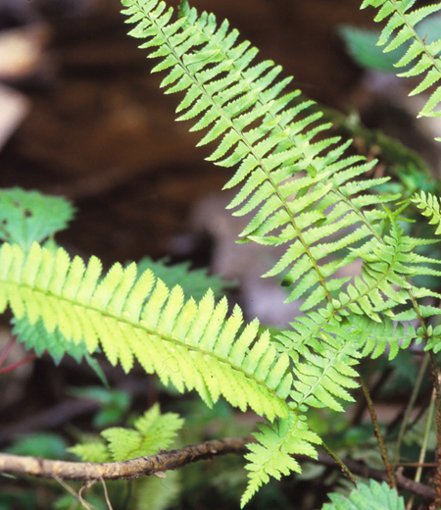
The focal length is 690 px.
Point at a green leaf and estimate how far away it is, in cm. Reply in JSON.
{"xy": [367, 498], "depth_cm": 39.0}
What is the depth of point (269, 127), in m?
0.430
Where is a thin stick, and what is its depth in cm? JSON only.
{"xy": [379, 437], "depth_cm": 43.5}
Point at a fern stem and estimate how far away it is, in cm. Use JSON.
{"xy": [250, 148], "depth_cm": 42.2}
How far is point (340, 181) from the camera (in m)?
0.437
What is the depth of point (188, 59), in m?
0.425
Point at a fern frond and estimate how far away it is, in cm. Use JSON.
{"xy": [131, 438], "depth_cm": 44.1}
